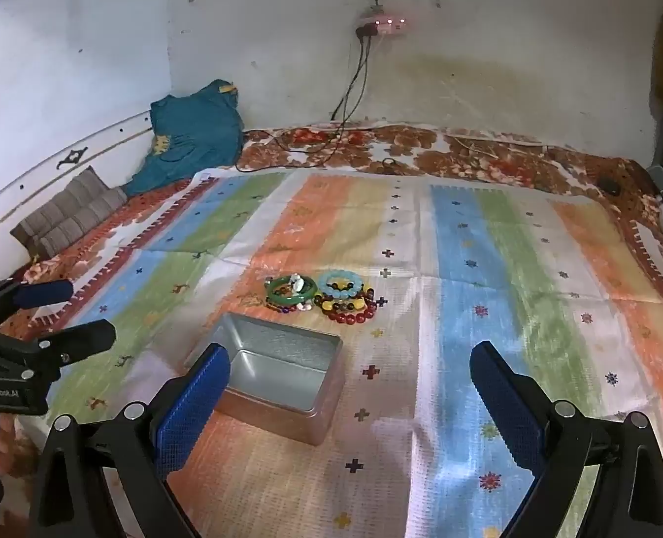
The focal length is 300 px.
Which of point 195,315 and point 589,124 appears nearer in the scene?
point 195,315

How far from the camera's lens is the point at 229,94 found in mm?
1040

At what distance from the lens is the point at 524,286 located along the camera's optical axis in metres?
0.402

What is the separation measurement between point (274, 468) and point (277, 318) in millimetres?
209

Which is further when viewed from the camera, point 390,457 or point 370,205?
point 370,205

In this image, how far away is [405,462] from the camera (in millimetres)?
222

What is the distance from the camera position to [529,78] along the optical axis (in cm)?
70.3

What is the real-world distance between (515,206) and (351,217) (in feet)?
1.318

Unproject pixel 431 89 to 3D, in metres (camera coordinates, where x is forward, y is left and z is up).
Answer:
(0.855, -0.329, 0.611)

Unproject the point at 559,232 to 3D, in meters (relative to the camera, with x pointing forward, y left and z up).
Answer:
(0.522, -0.495, 0.079)

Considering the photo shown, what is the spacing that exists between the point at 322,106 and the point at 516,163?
70.4 centimetres

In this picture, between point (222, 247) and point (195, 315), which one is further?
point (222, 247)

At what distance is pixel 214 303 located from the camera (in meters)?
0.422

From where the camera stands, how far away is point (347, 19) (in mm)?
776

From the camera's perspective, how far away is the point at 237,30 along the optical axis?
2.903 feet

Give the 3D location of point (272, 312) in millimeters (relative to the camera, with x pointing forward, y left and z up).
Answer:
(414, 83, -60)

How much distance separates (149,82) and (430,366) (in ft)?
4.738

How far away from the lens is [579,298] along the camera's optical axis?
0.366 meters

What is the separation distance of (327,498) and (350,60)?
1137 millimetres

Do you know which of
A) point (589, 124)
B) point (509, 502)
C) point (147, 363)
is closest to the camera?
point (509, 502)

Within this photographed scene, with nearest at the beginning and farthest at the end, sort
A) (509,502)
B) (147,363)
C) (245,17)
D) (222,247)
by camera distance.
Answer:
(509,502)
(147,363)
(222,247)
(245,17)

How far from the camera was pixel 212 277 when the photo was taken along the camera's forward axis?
471mm

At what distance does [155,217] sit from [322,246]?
484 mm
